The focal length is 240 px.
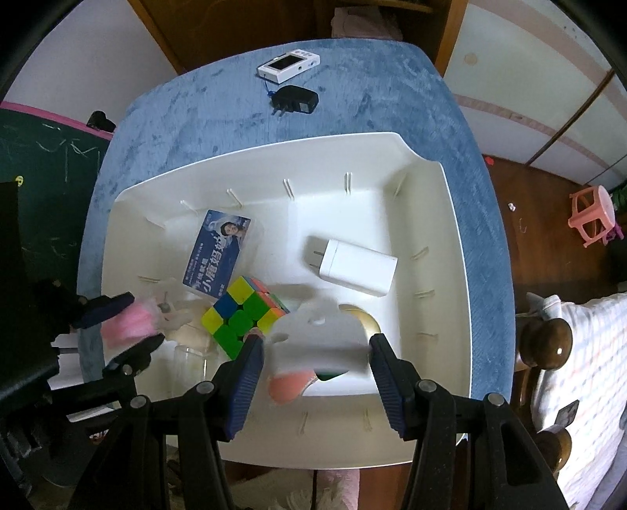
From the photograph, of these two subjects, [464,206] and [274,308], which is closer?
[274,308]

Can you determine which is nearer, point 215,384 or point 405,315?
point 215,384

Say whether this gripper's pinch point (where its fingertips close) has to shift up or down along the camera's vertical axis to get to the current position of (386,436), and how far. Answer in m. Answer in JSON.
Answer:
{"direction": "down", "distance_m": 0.091}

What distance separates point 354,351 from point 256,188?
0.598 feet

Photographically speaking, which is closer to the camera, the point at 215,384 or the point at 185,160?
the point at 215,384

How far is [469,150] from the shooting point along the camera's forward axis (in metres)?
0.231

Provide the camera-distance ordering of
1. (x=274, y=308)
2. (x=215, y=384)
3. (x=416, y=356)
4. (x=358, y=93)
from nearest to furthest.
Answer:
1. (x=215, y=384)
2. (x=274, y=308)
3. (x=416, y=356)
4. (x=358, y=93)

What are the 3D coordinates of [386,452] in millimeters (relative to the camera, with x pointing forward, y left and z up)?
(135, -50, -125)

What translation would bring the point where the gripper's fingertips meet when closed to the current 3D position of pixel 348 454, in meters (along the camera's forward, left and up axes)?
(0.011, -0.022, -0.091)

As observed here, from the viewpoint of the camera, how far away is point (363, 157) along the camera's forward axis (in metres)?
0.182

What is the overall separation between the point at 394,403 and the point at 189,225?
0.887 feet

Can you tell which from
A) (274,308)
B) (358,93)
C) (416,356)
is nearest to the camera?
(274,308)

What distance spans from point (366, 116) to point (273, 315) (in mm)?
260

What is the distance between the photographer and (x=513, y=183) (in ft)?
2.809

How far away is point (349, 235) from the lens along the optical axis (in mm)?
230

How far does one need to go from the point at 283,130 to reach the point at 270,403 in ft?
1.013

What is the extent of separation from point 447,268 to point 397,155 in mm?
102

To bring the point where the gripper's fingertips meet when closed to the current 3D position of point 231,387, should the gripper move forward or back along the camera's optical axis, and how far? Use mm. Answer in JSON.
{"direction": "back", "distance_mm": 55}

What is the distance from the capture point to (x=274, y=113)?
0.264 metres

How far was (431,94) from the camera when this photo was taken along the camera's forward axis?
0.248 meters

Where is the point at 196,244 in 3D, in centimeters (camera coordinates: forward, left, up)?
(21.1, 11.6, 3.1)

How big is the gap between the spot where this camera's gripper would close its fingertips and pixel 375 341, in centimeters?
3.7

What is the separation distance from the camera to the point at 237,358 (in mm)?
92

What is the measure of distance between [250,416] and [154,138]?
0.431 meters

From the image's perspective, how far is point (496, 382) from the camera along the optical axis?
0.630 feet

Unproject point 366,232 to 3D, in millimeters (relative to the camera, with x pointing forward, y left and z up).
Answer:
(229, -48, 43)

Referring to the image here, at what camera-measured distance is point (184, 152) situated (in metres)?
0.271
